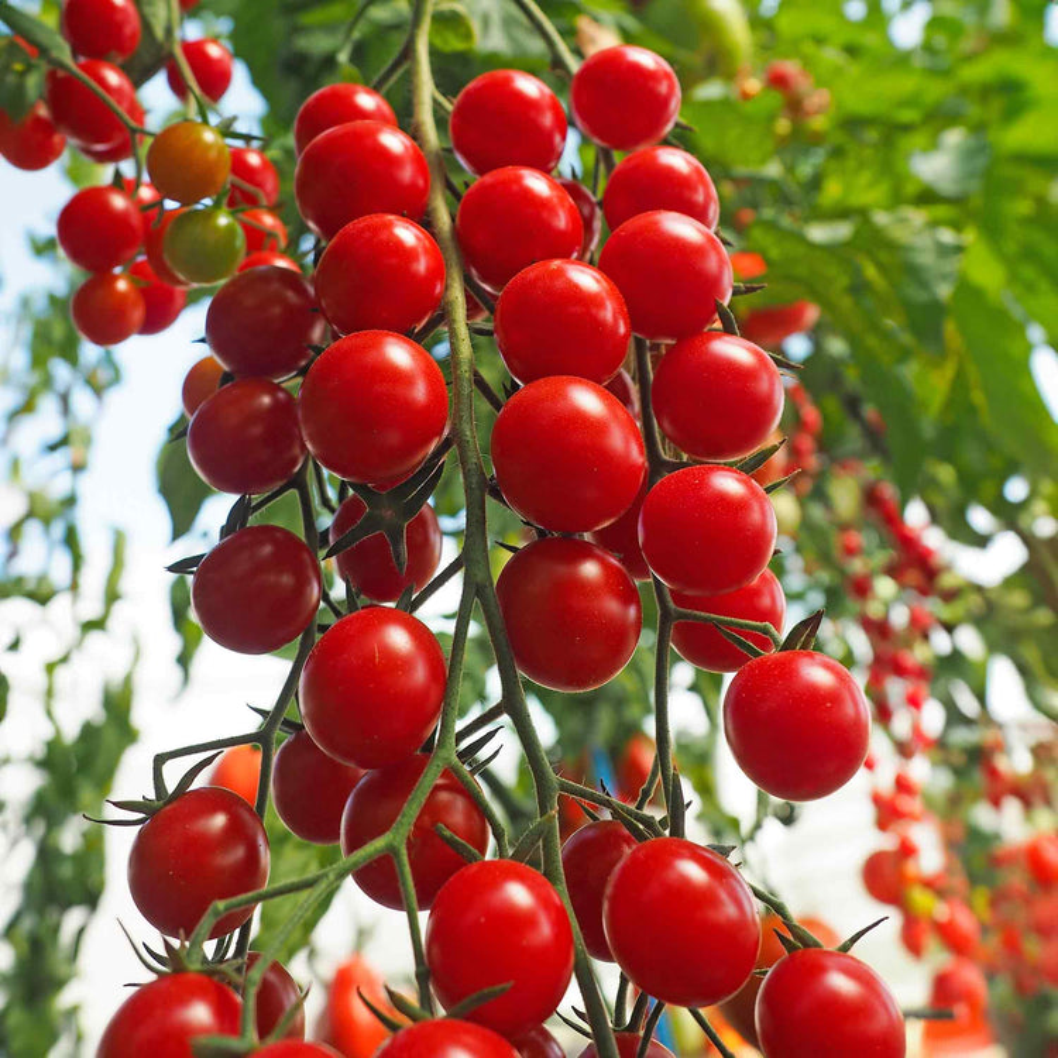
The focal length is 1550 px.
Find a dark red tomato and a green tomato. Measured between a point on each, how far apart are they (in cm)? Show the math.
Dark red tomato: at (494, 948), depth ≈ 28.4 cm
Green tomato: at (205, 246), depth ≈ 44.3 cm
Offset across the image ≈ 18.0 cm
Depth offset = 44.3 − 28.4 = 15.9 cm
Distance = √(offset across the image² + depth offset²) = √(18.0² + 15.9²) = 24.0 cm
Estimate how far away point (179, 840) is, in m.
0.324
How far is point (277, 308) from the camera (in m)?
0.386
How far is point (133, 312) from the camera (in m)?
0.528
